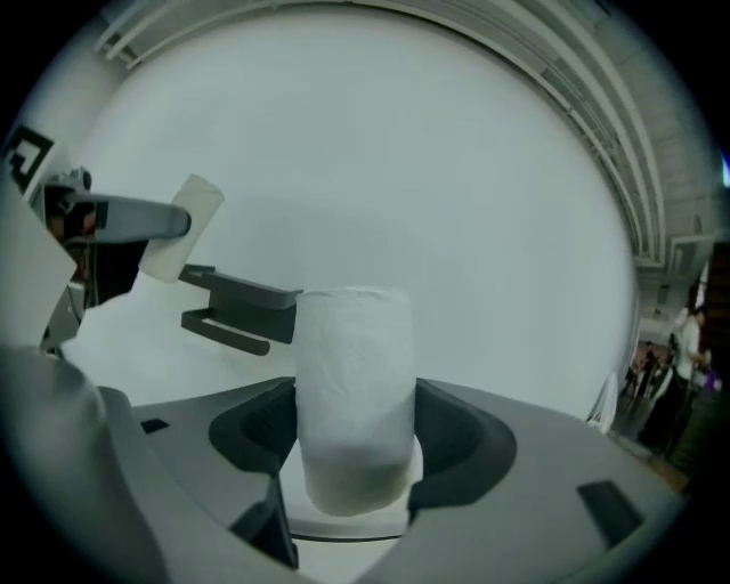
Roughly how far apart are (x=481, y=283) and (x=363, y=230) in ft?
0.806

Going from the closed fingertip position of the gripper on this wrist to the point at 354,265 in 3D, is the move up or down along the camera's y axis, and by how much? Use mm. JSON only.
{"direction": "up", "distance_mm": 95}

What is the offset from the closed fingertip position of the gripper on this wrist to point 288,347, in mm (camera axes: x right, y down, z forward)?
(-116, 36, 151)

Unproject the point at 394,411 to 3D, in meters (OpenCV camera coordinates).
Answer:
(0.014, 0.058, 0.073)

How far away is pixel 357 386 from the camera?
7.2 cm

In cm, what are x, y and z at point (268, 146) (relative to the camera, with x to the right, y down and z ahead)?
(-17.9, -27.2, 24.0)

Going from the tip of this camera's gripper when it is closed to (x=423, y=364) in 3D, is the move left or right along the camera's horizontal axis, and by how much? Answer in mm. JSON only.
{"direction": "right", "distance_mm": 114}

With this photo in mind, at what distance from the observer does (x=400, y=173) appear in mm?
269

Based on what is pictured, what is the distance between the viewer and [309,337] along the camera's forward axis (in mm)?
79

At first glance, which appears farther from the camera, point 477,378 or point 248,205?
point 477,378

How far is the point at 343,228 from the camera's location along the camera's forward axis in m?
0.262

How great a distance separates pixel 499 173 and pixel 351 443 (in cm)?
51.3

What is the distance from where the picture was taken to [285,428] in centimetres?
6.7

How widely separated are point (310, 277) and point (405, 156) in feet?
0.921

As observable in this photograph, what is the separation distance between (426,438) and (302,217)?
0.976ft

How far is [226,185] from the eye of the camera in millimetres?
236

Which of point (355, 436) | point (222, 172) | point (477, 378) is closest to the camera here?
point (355, 436)

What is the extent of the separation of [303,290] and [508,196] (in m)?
0.470

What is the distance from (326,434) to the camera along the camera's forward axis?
0.223 ft

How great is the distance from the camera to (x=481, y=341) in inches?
11.87

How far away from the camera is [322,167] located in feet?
0.830

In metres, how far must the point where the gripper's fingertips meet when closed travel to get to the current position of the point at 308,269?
0.195

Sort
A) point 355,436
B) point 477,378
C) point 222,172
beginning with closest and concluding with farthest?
point 355,436, point 222,172, point 477,378

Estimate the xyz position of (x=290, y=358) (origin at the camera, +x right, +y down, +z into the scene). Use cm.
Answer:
(-12.2, 11.0, 26.1)

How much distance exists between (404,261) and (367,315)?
21.7 cm

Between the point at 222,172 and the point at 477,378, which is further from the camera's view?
the point at 477,378

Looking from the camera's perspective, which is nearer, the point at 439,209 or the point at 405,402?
the point at 405,402
